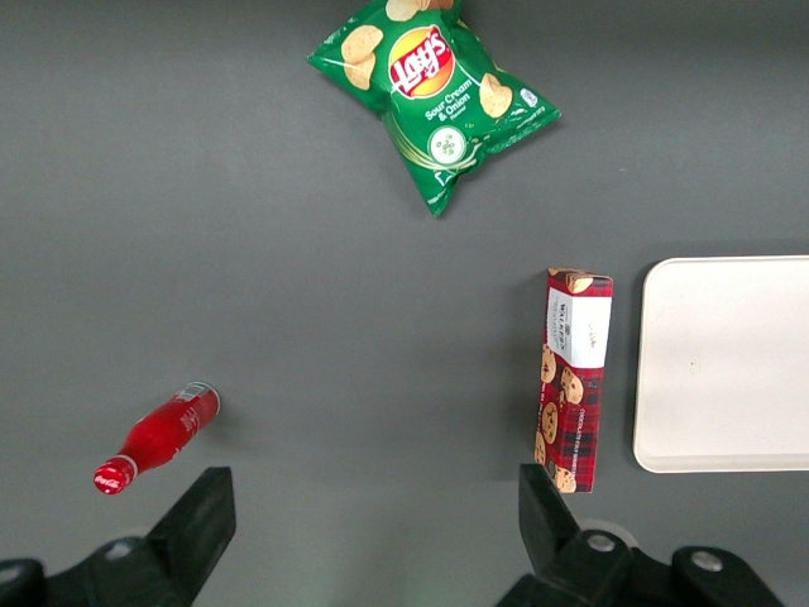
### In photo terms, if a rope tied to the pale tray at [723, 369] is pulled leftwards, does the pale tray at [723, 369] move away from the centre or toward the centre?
Toward the centre.

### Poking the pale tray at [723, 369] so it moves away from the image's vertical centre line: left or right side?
Left.

